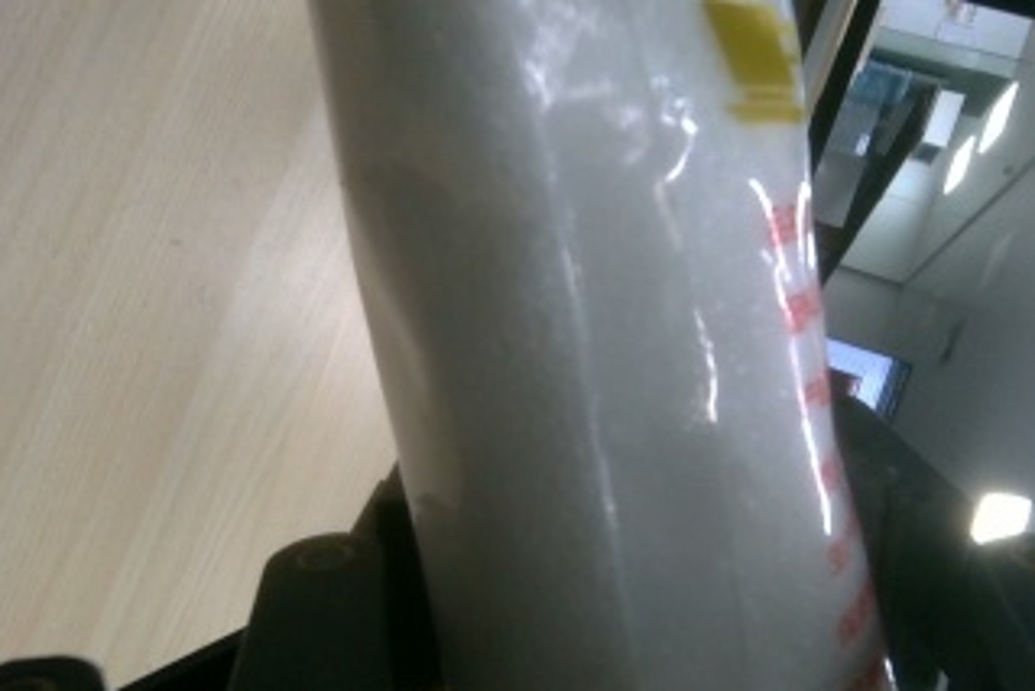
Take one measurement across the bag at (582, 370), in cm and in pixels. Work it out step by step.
Physical size ≈ 4.6 cm
Edge pixels: (388, 398), (821, 337)
Size in the image = √((821 - 388)² + (398 - 337)²) = 437 px
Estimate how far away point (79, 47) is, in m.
0.163
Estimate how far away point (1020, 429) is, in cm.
336.5
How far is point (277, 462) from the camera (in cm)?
30.7
